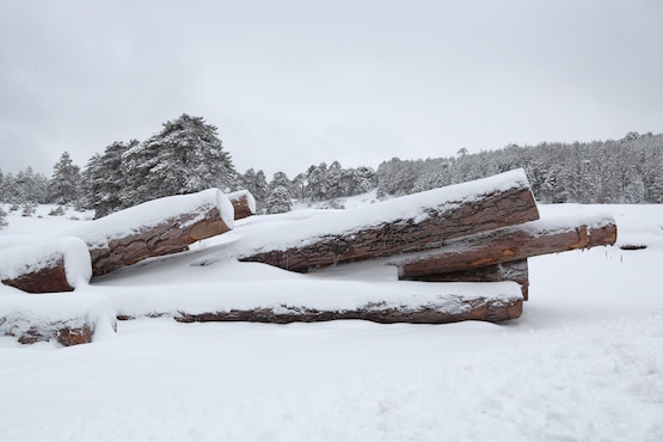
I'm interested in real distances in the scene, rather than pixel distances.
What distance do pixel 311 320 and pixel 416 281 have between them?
2.10 m

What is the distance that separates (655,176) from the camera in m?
41.7

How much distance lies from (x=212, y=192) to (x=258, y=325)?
2530mm

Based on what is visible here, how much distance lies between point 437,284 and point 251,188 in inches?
1270

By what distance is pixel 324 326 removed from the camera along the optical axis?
4.43 meters

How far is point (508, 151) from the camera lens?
5334cm

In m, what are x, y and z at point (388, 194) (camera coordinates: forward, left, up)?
(47.94, -8.09, 3.79)

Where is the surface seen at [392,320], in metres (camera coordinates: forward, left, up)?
(4.82, -0.87, -1.43)

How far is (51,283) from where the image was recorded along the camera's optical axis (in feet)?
16.5

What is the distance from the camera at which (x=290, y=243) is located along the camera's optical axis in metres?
5.95

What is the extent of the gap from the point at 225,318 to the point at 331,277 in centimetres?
195

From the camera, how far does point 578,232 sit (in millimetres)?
5509

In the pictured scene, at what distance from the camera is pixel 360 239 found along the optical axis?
568 cm

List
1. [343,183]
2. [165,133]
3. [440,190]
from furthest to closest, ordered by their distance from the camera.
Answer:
[343,183] → [165,133] → [440,190]

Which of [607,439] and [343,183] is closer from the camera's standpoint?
[607,439]

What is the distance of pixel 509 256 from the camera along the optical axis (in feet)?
18.6

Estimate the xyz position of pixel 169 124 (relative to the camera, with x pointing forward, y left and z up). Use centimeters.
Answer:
(1626, 803, 475)

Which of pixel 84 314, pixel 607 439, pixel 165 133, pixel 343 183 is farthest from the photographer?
pixel 343 183

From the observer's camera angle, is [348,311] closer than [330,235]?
Yes

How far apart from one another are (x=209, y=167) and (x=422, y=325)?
1506cm

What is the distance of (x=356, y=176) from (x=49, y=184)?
37277mm

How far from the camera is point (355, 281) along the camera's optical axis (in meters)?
5.27

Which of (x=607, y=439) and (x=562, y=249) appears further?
(x=562, y=249)
